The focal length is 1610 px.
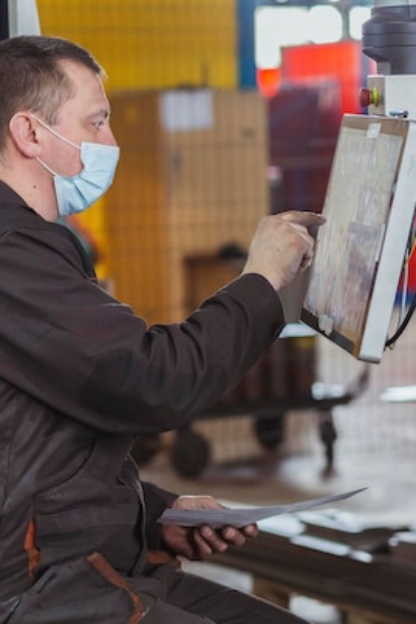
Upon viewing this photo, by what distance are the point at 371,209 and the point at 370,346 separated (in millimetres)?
193

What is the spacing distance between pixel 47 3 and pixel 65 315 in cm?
718

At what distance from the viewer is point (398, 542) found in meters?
5.09

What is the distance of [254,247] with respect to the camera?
2464mm

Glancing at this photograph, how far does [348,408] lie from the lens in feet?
29.5

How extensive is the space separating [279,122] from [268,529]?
3836 millimetres

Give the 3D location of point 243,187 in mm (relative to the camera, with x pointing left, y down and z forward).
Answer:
(-177, -619, 7982)

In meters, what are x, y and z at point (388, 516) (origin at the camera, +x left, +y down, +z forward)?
(-0.73, 0.83, 6.54)

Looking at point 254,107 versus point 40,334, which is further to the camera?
point 254,107

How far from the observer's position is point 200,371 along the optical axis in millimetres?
2284

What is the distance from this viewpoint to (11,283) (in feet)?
7.36

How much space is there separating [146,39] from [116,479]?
671cm

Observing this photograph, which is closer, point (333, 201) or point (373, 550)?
point (333, 201)

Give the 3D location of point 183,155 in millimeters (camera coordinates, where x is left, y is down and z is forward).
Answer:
(121, -767, 7831)

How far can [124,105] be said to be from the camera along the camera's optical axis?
7838 mm

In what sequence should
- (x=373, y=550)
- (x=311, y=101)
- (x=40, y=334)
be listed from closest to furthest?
(x=40, y=334)
(x=373, y=550)
(x=311, y=101)

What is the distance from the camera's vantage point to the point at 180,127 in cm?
781

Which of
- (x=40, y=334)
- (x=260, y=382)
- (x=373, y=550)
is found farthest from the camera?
(x=260, y=382)

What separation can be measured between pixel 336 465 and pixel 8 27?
15.8 feet

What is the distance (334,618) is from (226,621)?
102 inches

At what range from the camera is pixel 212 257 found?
313 inches

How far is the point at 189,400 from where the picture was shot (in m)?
2.29
